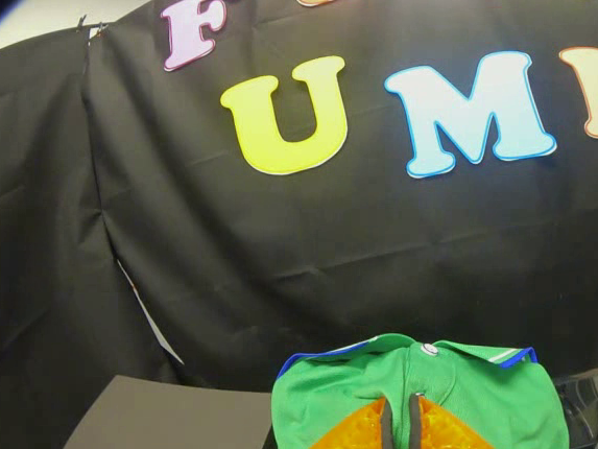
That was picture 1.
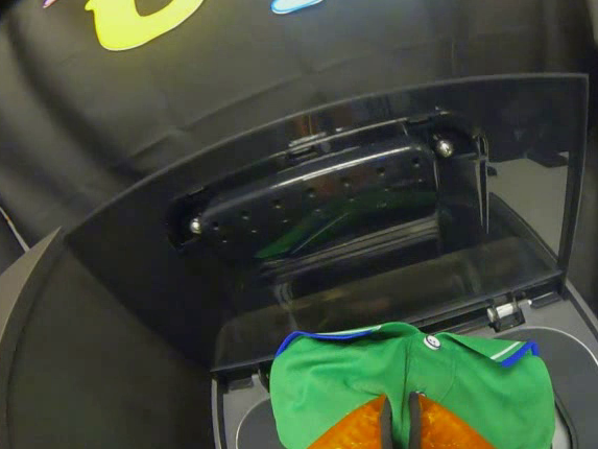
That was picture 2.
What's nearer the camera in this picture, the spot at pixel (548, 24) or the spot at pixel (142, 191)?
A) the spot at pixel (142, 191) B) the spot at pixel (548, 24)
A
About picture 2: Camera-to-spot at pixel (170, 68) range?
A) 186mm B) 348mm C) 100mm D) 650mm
D
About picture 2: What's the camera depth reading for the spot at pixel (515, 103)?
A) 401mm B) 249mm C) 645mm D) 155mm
D
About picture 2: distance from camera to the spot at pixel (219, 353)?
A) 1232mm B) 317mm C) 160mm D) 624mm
B
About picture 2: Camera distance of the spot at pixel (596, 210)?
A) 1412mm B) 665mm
B
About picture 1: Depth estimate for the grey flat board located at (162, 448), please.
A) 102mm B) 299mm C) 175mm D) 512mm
B
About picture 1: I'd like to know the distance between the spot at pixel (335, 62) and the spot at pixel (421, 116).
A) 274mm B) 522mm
A
